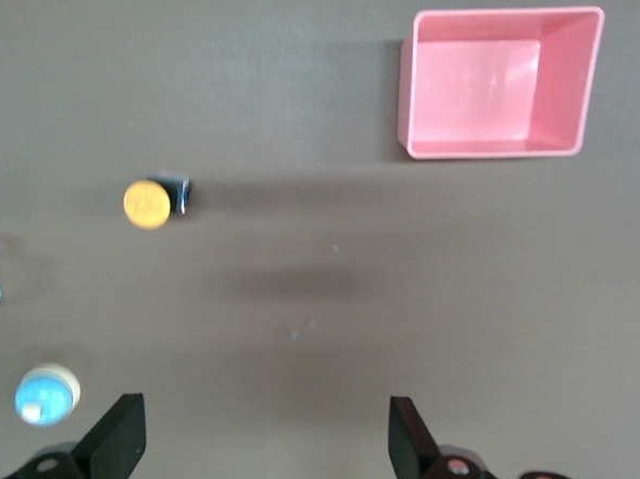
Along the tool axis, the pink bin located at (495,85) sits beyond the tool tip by 25.2 centimetres.
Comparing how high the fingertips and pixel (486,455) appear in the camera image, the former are higher.
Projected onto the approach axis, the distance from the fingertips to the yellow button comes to 19.0 centimetres.
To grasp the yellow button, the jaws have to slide left.
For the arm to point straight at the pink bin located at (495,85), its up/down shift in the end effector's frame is 19.5 centimetres up.
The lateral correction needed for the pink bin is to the right.
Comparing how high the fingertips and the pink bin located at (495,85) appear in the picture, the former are lower.
